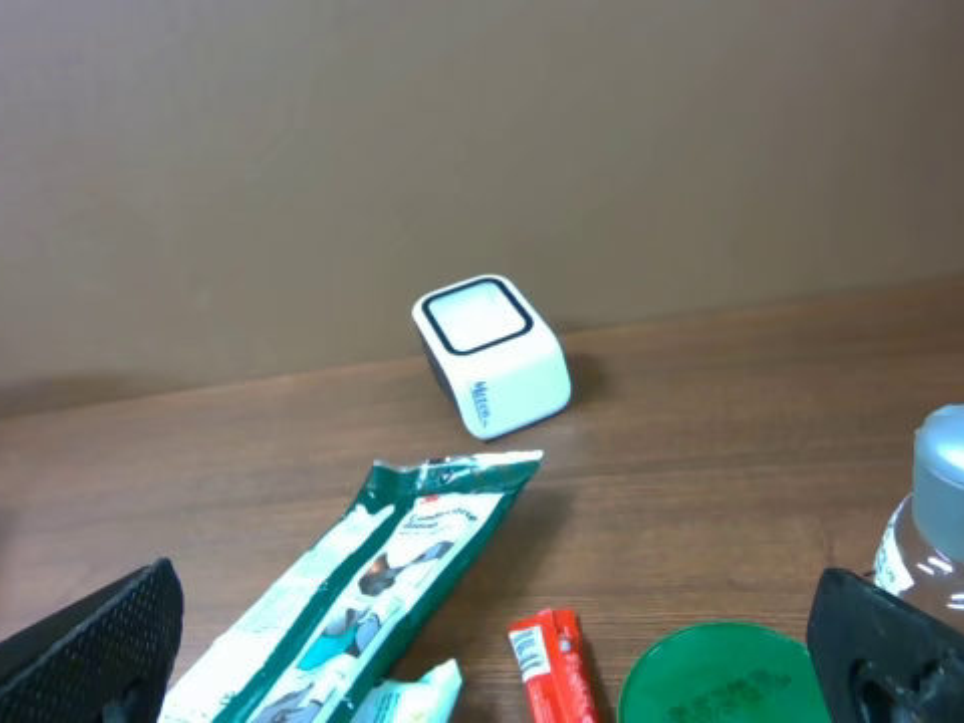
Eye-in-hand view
Measure the gap from the fingertips to the package at 294,663. 249 mm
The gripper must shift which way to line up with the long red packet at 545,635, left or right? Right
you need to point at the long red packet at 545,635 - up or down in your camera picture? Down
With 76 mm more along my pointing direction, would I still be short of the long red packet at 545,635? Yes
